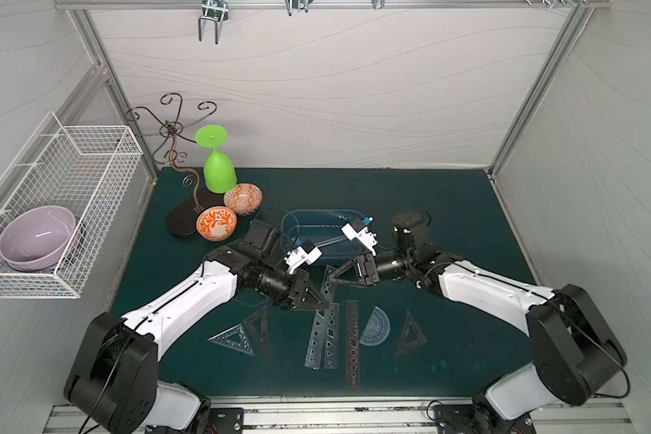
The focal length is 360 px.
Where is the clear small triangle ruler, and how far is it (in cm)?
(235, 337), 87.7 cm
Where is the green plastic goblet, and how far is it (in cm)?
(219, 175), 90.9 cm
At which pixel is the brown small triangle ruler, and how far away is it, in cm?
(413, 337), 87.8 cm
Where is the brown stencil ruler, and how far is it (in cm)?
(352, 306), 92.5 cm
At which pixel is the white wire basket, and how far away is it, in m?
(44, 228), 0.624 m
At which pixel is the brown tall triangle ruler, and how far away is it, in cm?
(257, 323), 89.5 cm
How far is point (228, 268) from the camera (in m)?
0.60
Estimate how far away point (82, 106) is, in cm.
83.7
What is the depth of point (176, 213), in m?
1.10
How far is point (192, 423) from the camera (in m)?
0.64
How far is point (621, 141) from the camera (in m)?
0.77
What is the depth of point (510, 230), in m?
1.08
